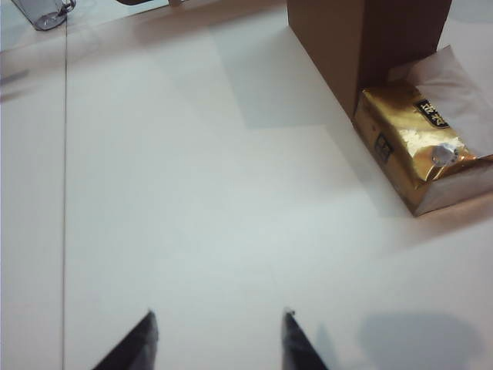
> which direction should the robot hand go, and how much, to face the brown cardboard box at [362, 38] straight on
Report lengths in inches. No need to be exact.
Right: 4 inches / up: 2 inches.
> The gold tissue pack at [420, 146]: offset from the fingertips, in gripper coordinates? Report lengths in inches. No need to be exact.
Right: 6 inches / down: 2 inches / forward: 9 inches.
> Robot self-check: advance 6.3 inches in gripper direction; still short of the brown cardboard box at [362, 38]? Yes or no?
Yes.
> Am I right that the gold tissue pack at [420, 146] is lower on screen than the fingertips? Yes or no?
No.
